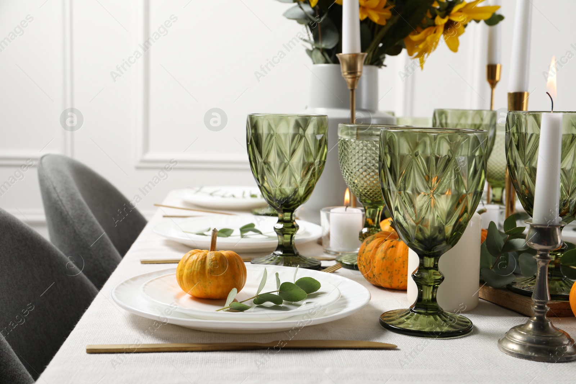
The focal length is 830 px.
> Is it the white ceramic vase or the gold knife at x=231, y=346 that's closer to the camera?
The gold knife
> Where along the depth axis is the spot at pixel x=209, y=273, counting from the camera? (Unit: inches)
About 30 inches
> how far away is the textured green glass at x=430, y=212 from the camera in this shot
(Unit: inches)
About 28 inches
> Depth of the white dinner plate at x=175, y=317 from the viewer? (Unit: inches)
About 27 inches
